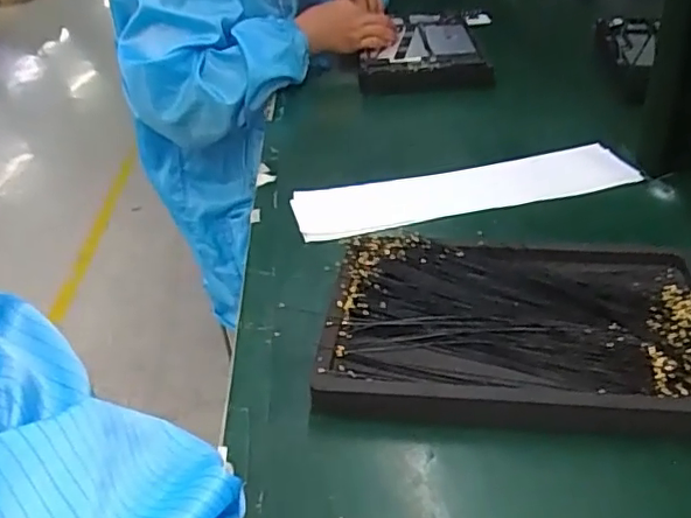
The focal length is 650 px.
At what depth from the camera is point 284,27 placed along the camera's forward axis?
81.6cm

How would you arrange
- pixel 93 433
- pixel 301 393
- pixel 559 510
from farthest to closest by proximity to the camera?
pixel 301 393, pixel 559 510, pixel 93 433

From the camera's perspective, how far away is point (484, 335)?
400 mm

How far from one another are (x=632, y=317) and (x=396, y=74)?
48.4 centimetres

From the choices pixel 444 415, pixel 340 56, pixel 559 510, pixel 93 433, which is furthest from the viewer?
pixel 340 56

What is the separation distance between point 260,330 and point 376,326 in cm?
8.4

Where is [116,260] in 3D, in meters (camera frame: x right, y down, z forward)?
(-0.777, 0.006, 2.269)

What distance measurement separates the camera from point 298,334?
0.437 metres

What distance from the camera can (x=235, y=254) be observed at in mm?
1033

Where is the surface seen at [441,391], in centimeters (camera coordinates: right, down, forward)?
(5.4, 7.5, 36.2)

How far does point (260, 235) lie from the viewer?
0.556 meters

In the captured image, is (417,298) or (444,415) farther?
(417,298)

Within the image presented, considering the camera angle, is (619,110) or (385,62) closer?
(619,110)

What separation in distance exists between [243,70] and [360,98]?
0.146m

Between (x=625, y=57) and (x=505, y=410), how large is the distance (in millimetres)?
559

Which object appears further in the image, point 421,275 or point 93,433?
point 421,275

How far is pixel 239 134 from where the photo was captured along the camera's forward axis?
36.02 inches

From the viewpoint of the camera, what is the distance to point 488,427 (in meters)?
0.359

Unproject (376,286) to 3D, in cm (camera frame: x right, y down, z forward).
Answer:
(2.1, 1.9, 44.2)

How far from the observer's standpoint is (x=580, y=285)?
0.424 meters

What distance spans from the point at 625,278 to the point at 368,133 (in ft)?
1.340

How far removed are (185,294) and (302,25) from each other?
1500mm

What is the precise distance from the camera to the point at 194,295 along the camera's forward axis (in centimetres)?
218.9
